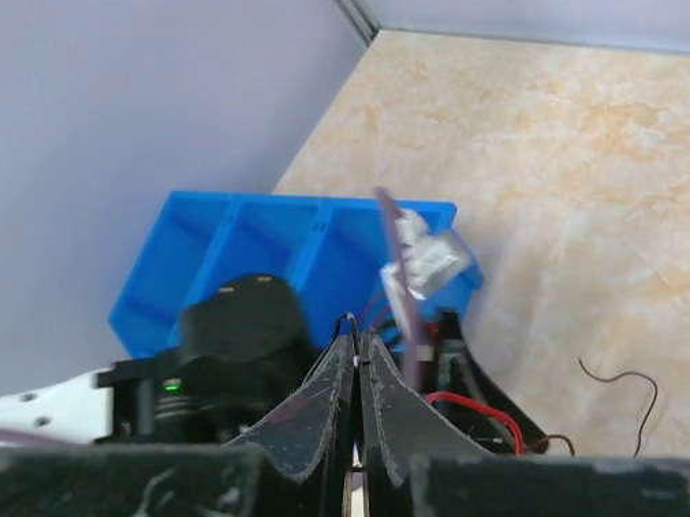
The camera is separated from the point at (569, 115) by 23.8 in.
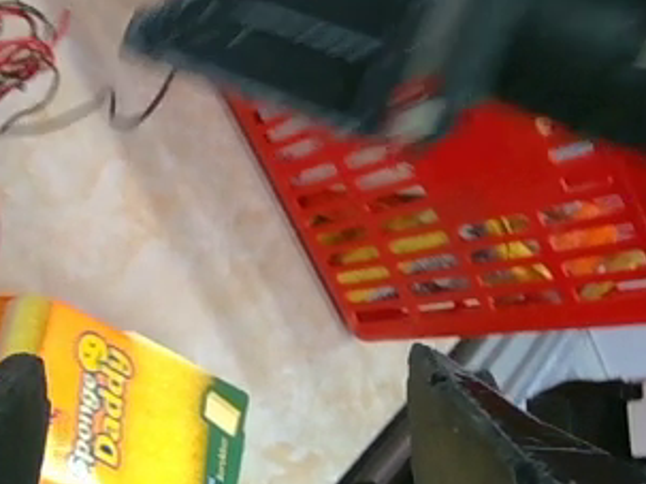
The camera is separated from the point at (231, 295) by 19.7 in.
